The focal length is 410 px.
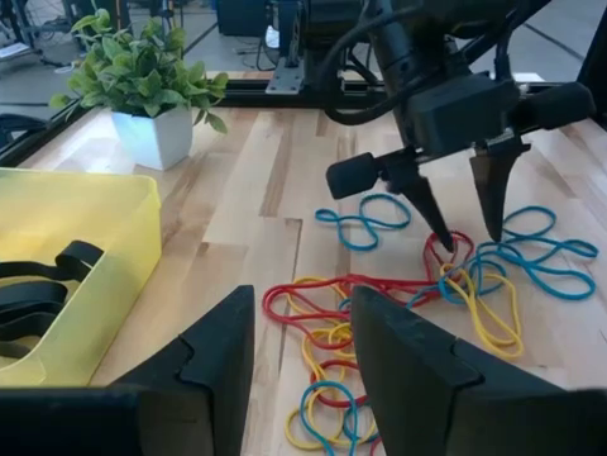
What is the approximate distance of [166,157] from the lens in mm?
449

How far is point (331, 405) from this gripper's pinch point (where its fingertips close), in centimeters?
15.1

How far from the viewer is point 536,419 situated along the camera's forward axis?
0.150ft

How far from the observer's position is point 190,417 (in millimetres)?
46

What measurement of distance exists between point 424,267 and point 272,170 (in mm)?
205

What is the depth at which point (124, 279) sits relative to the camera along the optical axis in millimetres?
278

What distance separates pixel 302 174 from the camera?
0.452 meters

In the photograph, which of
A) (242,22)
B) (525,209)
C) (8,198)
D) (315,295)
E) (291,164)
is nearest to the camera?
(315,295)

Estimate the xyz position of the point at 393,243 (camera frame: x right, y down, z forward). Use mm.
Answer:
(76, 14, 358)

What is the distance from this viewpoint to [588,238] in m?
0.367

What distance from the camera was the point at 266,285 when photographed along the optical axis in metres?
0.316

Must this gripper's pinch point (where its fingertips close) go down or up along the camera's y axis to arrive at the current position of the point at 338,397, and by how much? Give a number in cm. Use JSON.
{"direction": "down", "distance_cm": 7.9}

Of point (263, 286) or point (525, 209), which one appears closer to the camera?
point (263, 286)

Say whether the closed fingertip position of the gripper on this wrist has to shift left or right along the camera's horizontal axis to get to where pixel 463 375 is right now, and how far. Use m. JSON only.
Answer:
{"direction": "right", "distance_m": 0.024}

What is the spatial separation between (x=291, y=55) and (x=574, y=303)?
0.487m

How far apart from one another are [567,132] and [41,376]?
603 millimetres

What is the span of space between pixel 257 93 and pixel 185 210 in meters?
0.281

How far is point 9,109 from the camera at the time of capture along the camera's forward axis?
2633 mm

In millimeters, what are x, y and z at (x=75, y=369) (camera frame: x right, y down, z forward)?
(-133, 82, 226)

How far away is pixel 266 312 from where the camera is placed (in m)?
0.292

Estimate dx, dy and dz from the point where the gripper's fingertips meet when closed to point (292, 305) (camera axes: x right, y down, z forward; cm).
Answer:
(-0.9, 3.6, 18.7)

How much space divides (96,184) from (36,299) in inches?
4.08

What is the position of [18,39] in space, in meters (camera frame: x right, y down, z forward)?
(-2.478, -1.635, 3.328)

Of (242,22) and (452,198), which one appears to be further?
(242,22)

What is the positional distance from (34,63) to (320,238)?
4.119 meters

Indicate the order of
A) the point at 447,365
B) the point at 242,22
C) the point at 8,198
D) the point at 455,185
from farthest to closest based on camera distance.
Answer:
the point at 242,22
the point at 455,185
the point at 8,198
the point at 447,365

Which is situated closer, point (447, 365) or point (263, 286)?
point (447, 365)
